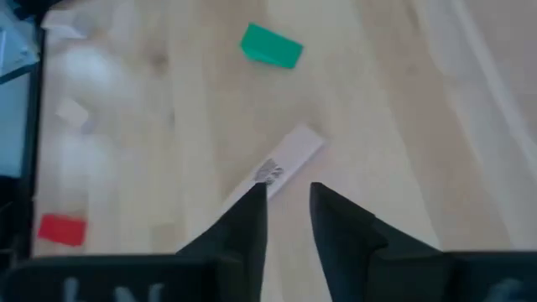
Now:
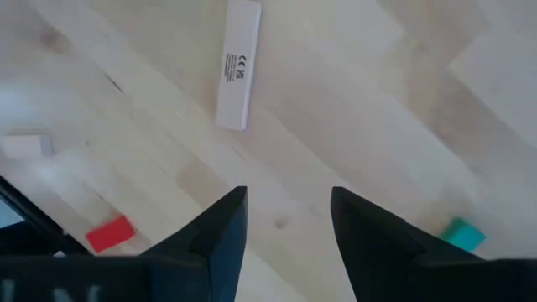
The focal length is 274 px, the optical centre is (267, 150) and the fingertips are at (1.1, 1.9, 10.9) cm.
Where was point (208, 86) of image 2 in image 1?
[237, 172]
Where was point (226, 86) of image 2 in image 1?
[250, 183]
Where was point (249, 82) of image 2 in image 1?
[273, 192]
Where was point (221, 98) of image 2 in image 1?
[239, 189]
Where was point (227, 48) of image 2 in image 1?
[274, 154]
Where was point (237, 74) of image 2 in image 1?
[266, 179]
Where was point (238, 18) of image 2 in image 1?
[299, 139]
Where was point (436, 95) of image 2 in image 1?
out of view
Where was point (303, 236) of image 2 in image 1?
out of view
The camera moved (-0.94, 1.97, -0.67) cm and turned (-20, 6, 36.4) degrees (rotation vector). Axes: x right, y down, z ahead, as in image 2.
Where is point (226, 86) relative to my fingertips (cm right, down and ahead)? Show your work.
In image 1: (250, 183)
Lens distortion: small
Without the rotation = (250, 183) rotated by (20, -6, -36.4) degrees = (216, 105)
Shift in y = 105 - 86 = 19 px
Pixels from centre = 105 - 150 = -45 px
Depth = (focal length · move down - pixels from centre · move ahead) / shift = (274 · 1.97 - (-45) · (-0.67)) / 19 = (539.78 - 30.15) / 19 = 509.63 / 19 = 26.8 cm
Right of the camera = (x - centre x) · depth / focal length = (226 - 267) · 26.8 / 274 = -4.0 cm
Down from the camera = (y - centre y) · depth / focal length = (86 - 150) · 26.8 / 274 = -6.3 cm
From the fingertips = (right, down, depth) - fingertips = (-4.0, -6.3, 26.8) - (1.1, 1.9, 10.9) = (-5.1, -8.2, 15.9) cm
Is that point where the fingertips would close? no
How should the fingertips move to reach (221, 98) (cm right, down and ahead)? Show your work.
In image 1: (239, 189)
Lens distortion: small
Without the rotation = (239, 189) rotated by (20, -6, -36.4) degrees = (211, 117)
Shift in y = 117 - 98 = 19 px
Pixels from centre = 117 - 150 = -33 px
Depth = (focal length · move down - pixels from centre · move ahead) / shift = (274 · 1.97 - (-33) · (-0.67)) / 19 = (539.78 - 22.11) / 19 = 517.67 / 19 = 27.2 cm
Right of the camera = (x - centre x) · depth / focal length = (221 - 267) · 27.2 / 274 = -4.6 cm
Down from the camera = (y - centre y) · depth / focal length = (98 - 150) · 27.2 / 274 = -5.2 cm
From the fingertips = (right, down, depth) - fingertips = (-4.6, -5.2, 27.2) - (1.1, 1.9, 10.9) = (-5.7, -7.1, 16.3) cm
Is that point where the fingertips would close? no
